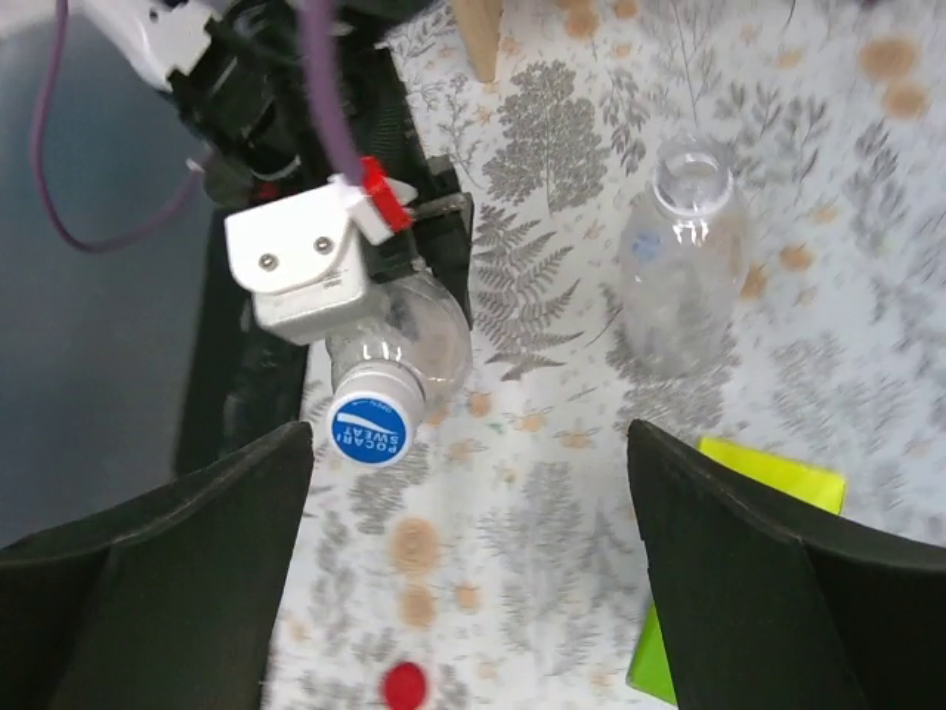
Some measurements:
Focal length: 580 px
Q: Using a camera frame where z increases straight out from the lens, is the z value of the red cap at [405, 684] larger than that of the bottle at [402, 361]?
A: yes
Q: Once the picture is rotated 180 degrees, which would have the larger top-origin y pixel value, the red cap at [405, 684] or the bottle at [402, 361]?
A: the bottle
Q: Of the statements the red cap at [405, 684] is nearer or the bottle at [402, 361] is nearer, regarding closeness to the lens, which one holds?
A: the bottle is nearer
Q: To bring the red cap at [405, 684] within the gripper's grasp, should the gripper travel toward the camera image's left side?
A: yes
